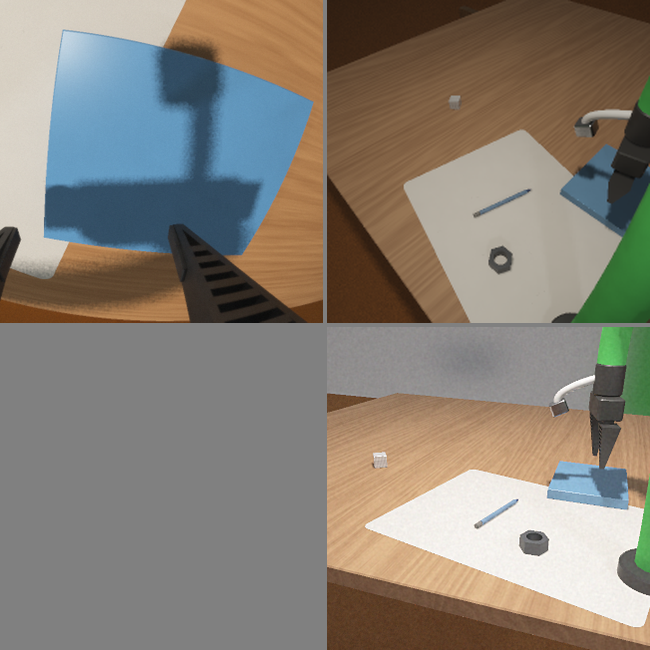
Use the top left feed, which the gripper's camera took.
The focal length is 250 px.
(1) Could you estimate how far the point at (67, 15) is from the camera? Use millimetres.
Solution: roughly 126 mm
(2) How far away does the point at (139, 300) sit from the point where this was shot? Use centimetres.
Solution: roughly 25.9 cm
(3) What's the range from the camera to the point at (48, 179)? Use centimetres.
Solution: roughly 14.9 cm
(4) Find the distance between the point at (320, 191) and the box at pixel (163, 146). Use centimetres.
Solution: roughly 20.1 cm
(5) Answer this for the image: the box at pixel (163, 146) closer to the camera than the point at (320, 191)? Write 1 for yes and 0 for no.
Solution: 1
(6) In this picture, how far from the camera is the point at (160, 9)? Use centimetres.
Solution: roughly 13.6 cm
